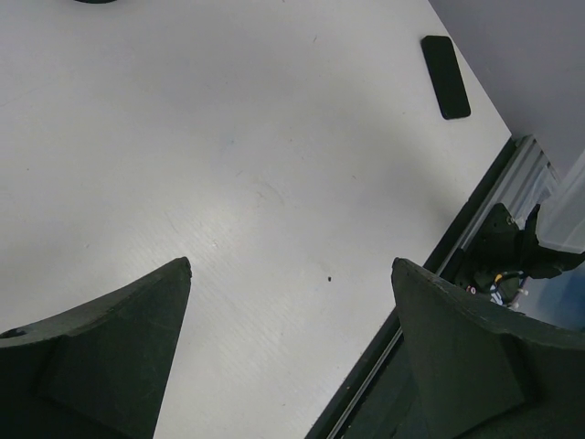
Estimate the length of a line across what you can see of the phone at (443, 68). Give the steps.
Real size ≈ 14.8 cm
Opposite edges: (434, 35), (458, 118)
Size in pixels = √((458 − 434)² + (118 − 35)²) = 86 px
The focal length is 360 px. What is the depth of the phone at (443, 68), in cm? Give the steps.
Distance from the camera = focal length × real size / size in pixels = 360 × 14.8 / 86 = 62.0 cm
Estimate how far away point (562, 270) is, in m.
0.461
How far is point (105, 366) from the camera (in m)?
0.083
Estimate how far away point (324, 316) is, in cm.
43.0
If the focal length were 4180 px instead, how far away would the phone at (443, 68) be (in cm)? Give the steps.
Distance from the camera = focal length × real size / size in pixels = 4180 × 14.8 / 86 = 719.3 cm
